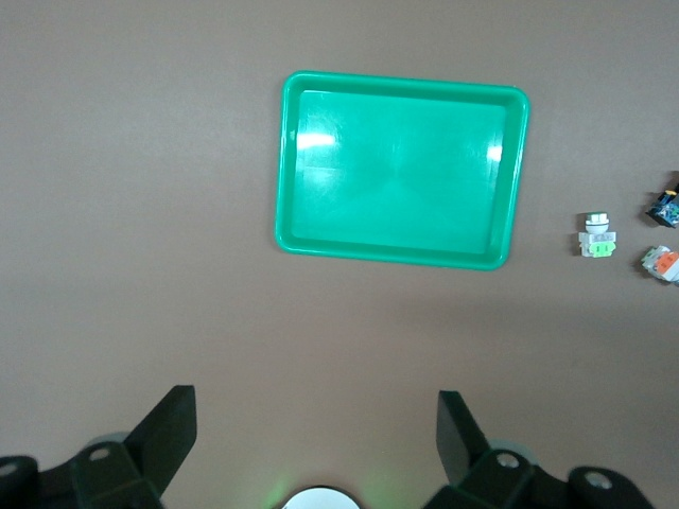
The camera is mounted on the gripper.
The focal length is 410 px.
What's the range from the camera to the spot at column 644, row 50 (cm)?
55.6
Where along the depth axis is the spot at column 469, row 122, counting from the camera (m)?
0.580
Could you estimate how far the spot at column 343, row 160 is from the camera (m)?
0.598
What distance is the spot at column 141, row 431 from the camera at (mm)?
117
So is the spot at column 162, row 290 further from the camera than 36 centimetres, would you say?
Yes
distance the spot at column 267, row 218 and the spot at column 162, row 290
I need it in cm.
20.4
